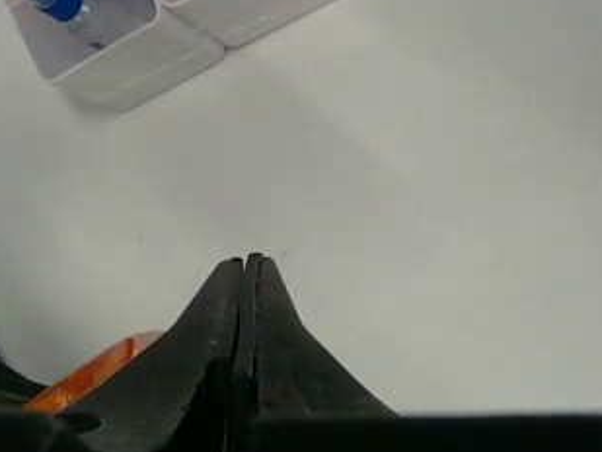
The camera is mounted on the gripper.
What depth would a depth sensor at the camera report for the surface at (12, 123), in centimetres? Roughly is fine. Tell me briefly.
Around 56 centimetres.
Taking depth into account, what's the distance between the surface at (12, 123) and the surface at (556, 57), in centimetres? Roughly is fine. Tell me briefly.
Around 39 centimetres, point to point.
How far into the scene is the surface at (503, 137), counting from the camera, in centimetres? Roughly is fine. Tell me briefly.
Close to 40 centimetres.
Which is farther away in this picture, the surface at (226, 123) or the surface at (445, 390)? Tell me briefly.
The surface at (226, 123), it's more distant.
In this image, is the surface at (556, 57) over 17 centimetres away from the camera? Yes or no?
Yes
